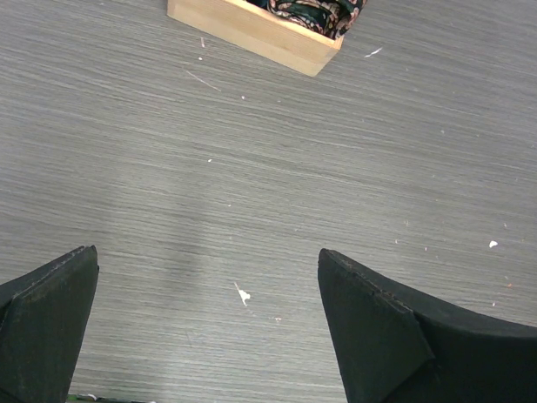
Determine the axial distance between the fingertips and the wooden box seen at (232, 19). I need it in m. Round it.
Looks like 0.26 meters.
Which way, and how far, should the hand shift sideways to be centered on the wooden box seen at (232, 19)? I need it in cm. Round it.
Roughly 2 centimeters right.
